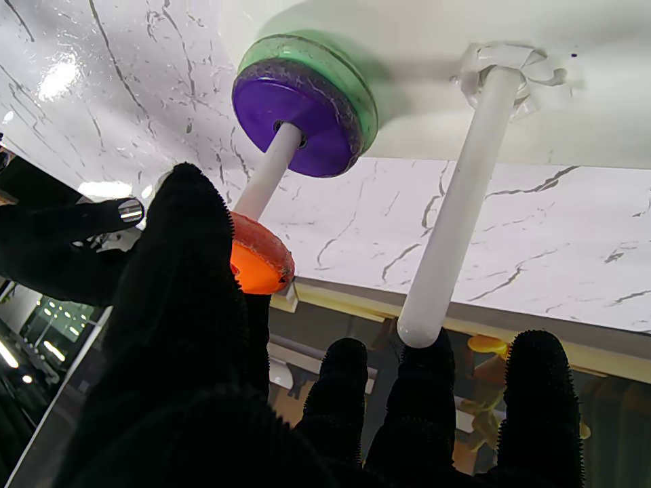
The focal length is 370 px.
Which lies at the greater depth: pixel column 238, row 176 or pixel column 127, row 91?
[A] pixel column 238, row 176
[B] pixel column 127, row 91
[A] pixel column 238, row 176
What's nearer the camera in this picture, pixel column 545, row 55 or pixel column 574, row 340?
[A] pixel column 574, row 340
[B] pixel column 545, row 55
[B] pixel column 545, row 55
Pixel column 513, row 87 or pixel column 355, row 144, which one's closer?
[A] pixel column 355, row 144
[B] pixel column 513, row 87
[B] pixel column 513, row 87
